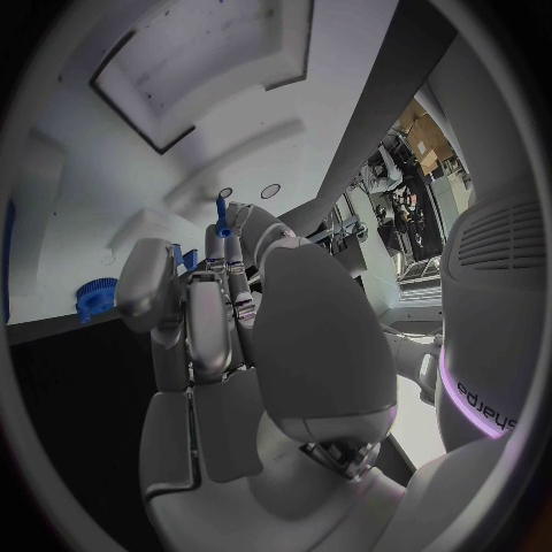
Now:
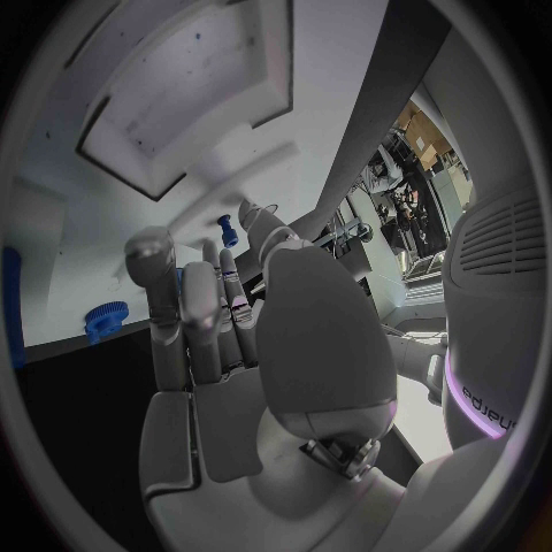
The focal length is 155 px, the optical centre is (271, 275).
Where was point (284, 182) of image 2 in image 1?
[288, 161]
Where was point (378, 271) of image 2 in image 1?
[373, 271]
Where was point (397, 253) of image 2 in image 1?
[392, 255]
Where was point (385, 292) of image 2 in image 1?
[379, 292]
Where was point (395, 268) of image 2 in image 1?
[389, 269]
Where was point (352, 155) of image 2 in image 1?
[356, 145]
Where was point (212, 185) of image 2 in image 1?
[216, 153]
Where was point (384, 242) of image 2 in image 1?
[381, 243]
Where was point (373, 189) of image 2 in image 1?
[371, 189]
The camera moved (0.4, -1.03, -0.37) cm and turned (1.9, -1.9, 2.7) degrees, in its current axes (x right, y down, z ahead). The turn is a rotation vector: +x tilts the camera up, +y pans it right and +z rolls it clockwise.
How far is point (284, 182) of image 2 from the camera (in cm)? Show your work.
Same point in image 1: (288, 161)
Lens distortion: too large to triangulate
Depth by eye ≈ 12.4 cm
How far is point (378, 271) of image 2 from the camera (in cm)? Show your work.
Same point in image 1: (373, 271)
Lens distortion: too large to triangulate
Depth by eye ≈ 279.7 cm
